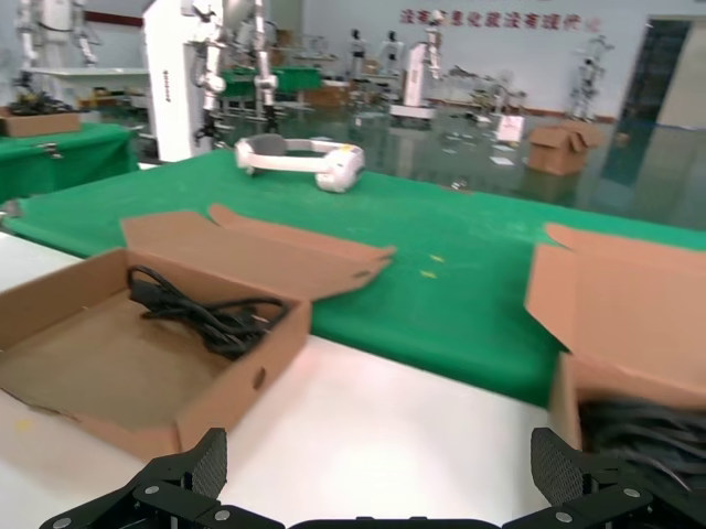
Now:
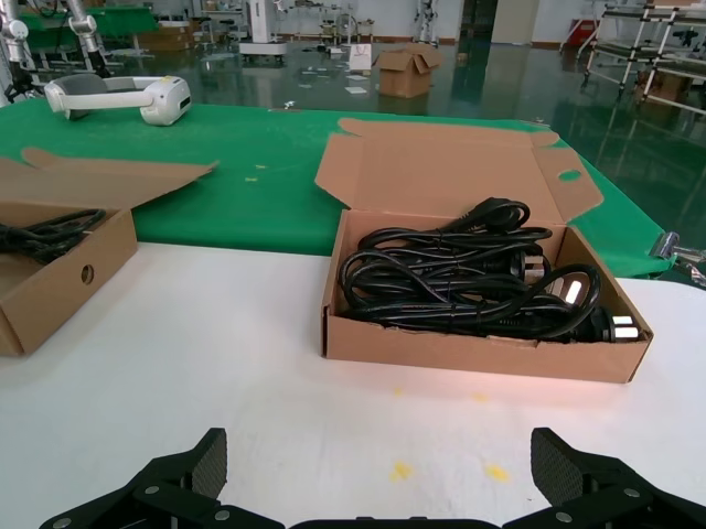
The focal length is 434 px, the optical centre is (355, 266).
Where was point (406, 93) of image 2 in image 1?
[557, 169]
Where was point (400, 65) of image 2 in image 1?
[555, 141]
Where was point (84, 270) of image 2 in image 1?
[256, 374]
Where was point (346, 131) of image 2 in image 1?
[556, 242]
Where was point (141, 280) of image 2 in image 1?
[310, 391]
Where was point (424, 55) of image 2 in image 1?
[583, 134]
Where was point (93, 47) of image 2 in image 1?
[269, 102]
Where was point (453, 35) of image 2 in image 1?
[613, 114]
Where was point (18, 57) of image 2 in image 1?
[210, 106]
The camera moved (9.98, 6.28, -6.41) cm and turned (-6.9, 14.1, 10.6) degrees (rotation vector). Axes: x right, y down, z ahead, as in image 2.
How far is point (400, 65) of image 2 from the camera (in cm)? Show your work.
Same point in image 1: (555, 141)
Lens distortion: small
Without the rotation = (555, 141) rotated by (6.9, -14.1, -10.6) degrees = (413, 69)
Parallax in x = 413 − 400 = 13 px
Pixels from centre = 413 − 355 = 58 px
Depth = (focal length × move right − pixels from centre × move ahead) ÷ parallax = (434 × 9.98 − 58 × (-6.41)) ÷ 13 = (4331.32 − (-371.78)) ÷ 13 = 4703.1 ÷ 13 = 361.8 cm
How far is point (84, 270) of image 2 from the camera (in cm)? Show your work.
Same point in image 1: (256, 374)
Lens distortion: small
Without the rotation = (256, 374) rotated by (6.9, -14.1, -10.6) degrees = (158, 354)
Parallax in y = 354 − 270 = 84 px
Pixels from centre = 354 − 266 = 88 px
Depth = (focal length × move down − pixels from centre × move ahead) ÷ parallax = (434 × 6.28 − 88 × (-6.41)) ÷ 84 = (2725.52 − (-564.08)) ÷ 84 = 3289.6 ÷ 84 = 39.2 cm
